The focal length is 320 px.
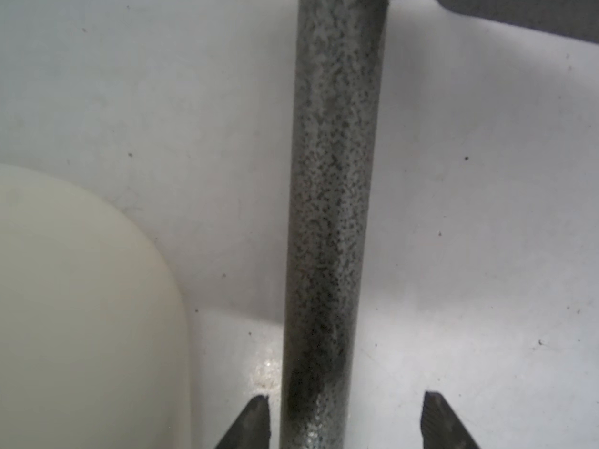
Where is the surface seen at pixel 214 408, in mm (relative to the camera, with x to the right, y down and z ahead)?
(-30, 64, 124)

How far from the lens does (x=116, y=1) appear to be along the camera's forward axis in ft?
0.33

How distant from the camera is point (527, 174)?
102 mm

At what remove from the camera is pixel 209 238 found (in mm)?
112

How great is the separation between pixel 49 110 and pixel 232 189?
5.5 centimetres

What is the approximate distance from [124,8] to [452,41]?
97 millimetres

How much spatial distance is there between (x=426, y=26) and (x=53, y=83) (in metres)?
0.11

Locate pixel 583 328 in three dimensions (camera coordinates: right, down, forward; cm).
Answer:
(11.3, 3.9, 11.1)

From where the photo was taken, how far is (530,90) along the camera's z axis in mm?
97

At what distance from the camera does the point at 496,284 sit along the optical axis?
4.31 inches

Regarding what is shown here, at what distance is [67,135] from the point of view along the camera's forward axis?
10.7 centimetres

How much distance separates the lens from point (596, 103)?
3.79 inches

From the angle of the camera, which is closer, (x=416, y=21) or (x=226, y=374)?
(x=416, y=21)

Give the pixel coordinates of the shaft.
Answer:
(333, 191)

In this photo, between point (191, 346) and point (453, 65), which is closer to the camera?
point (453, 65)

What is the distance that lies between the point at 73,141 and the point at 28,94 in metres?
0.02

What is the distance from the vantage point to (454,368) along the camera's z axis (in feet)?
0.38

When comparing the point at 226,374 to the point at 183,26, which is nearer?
the point at 183,26
